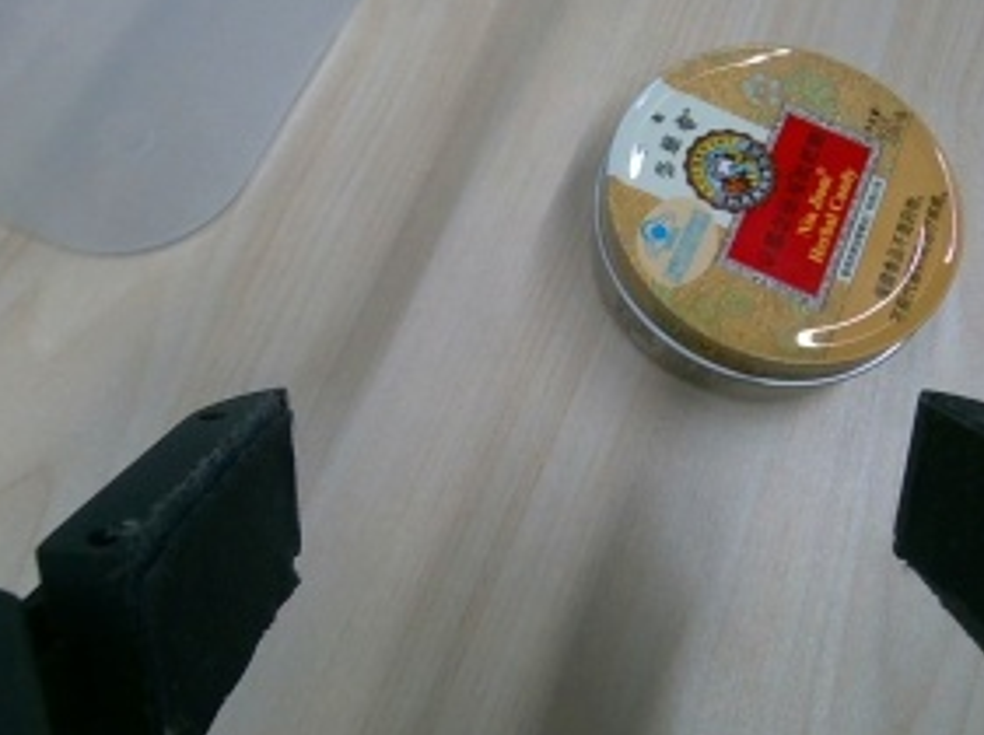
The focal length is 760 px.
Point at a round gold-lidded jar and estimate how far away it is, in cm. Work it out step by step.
Position in the image: (775, 187)
Opposite edges: (600, 217), (957, 217)
Apparent span = 957 − 600 = 357 px
True span ≈ 7.0 cm
Distance from the camera = focal length × true span ÷ apparent span = 760 × 7.0 ÷ 357 = 14.9 cm
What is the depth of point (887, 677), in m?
0.143
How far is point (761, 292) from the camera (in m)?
0.140
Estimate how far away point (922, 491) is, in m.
0.091
